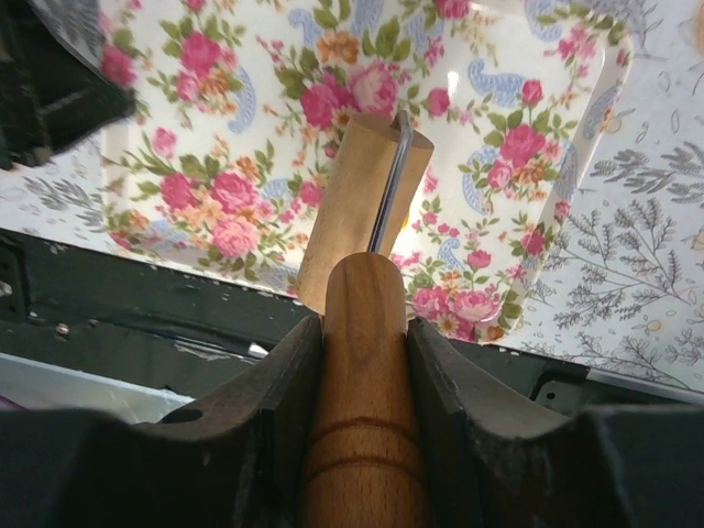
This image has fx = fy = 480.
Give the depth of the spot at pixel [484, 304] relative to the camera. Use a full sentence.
From the lens, the spot at pixel [484, 304] is about 336 millimeters away.
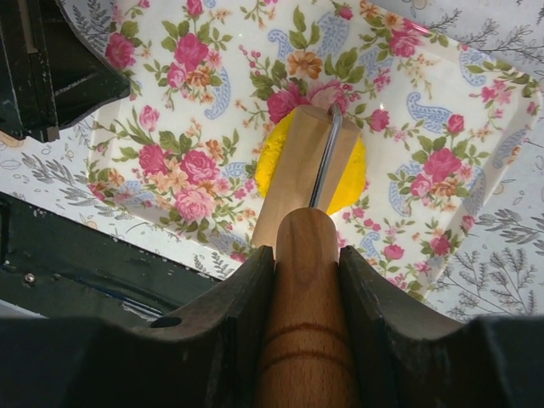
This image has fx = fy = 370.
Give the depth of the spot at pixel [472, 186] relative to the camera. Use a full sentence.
From the lens, the spot at pixel [472, 186] is about 261 millimeters away.
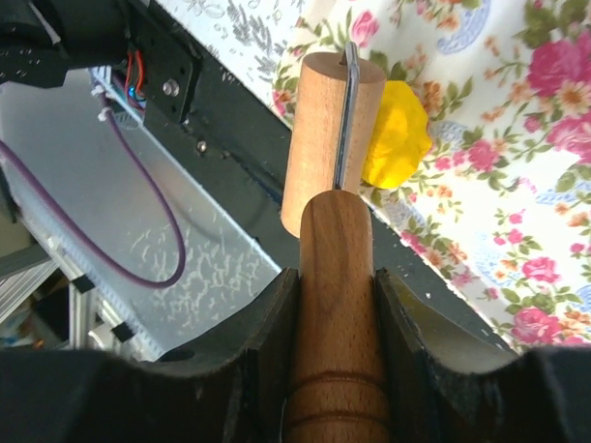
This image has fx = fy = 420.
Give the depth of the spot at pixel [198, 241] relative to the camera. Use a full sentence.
From the lens, the spot at pixel [198, 241] is about 459 millimeters away.
